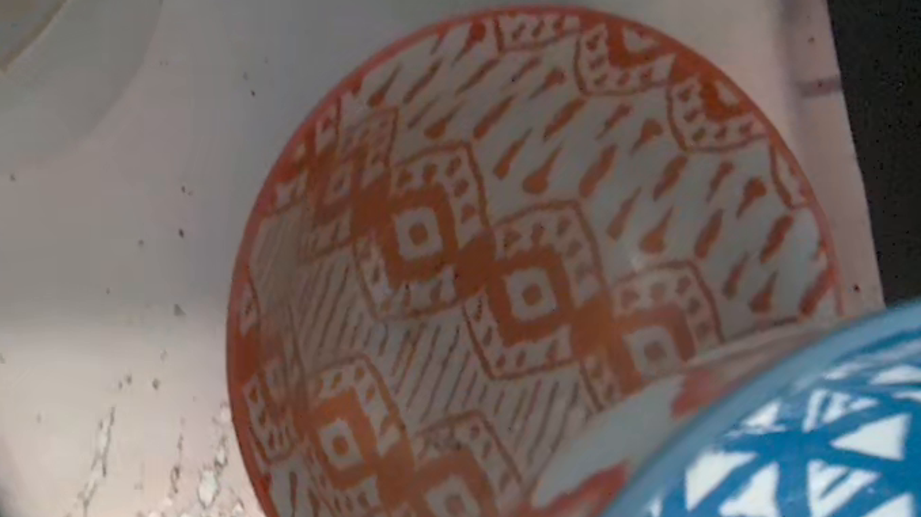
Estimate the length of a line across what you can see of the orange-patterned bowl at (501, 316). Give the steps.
Physical size ≈ 11.4 cm
Edges: (250, 479), (732, 77)
Size in pixels = √((732 - 250)² + (479 - 77)²) = 628 px
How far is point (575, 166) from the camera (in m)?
0.207
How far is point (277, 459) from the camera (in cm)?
16.5
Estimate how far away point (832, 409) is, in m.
0.125
